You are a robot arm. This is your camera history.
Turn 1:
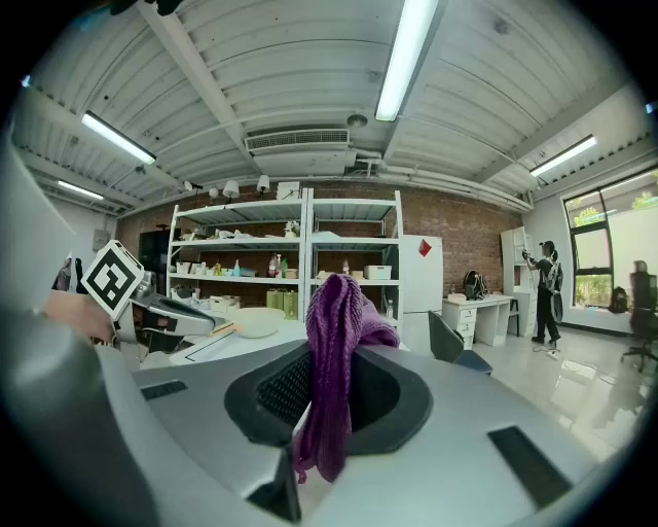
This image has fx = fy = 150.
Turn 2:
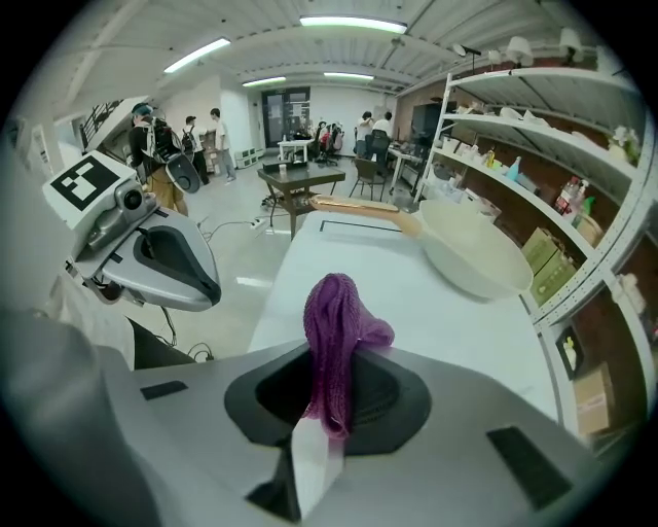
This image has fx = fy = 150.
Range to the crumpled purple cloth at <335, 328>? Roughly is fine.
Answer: 0.1 m.
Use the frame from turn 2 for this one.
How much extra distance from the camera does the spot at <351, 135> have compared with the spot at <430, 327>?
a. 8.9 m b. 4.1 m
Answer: b
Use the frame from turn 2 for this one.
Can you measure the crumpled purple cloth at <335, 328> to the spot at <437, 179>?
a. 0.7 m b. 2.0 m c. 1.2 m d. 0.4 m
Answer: b
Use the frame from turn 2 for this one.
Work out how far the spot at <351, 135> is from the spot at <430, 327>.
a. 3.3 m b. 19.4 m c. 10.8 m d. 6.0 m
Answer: d
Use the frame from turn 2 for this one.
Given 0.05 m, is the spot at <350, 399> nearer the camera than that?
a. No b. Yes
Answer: a
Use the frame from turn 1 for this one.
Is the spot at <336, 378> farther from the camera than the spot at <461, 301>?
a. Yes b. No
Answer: b
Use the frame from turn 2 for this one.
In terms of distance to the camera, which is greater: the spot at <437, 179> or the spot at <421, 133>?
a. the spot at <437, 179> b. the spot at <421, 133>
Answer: b
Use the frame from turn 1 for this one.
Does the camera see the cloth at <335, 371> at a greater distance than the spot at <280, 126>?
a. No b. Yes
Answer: a
